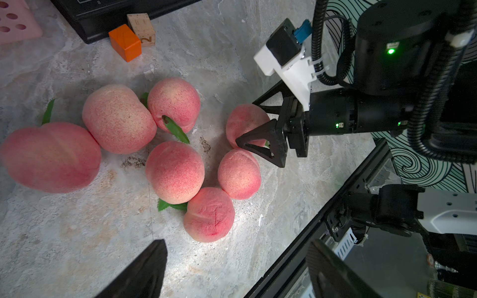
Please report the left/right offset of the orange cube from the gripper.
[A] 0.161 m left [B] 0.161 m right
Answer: [A] 0.161 m left
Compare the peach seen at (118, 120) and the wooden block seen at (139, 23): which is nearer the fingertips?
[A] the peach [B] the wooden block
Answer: [A] the peach
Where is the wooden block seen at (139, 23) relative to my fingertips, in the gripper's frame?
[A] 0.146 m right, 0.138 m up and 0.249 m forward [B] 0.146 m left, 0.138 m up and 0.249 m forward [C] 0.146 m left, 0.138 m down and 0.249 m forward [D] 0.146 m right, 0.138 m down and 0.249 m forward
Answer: [B] 0.146 m left, 0.138 m up and 0.249 m forward
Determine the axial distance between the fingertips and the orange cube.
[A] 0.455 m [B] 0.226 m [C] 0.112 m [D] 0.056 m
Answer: [B] 0.226 m
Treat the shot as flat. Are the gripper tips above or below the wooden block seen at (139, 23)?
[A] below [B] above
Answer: [A] below
